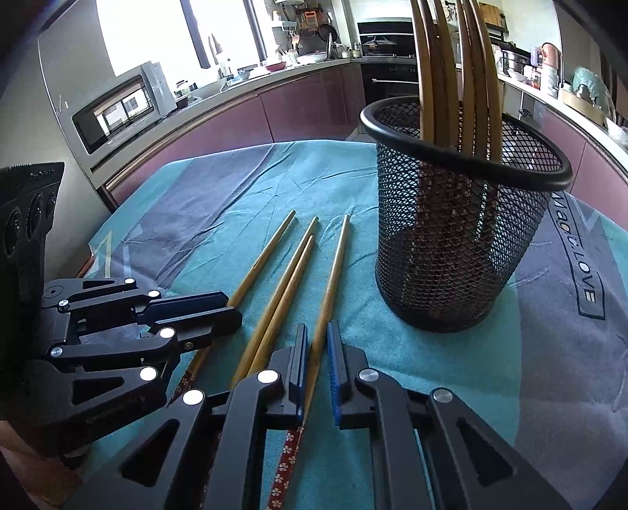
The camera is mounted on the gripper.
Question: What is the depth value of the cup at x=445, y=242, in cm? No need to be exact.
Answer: About 8 cm from the camera.

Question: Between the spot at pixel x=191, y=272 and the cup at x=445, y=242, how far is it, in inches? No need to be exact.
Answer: The distance is about 7 in.

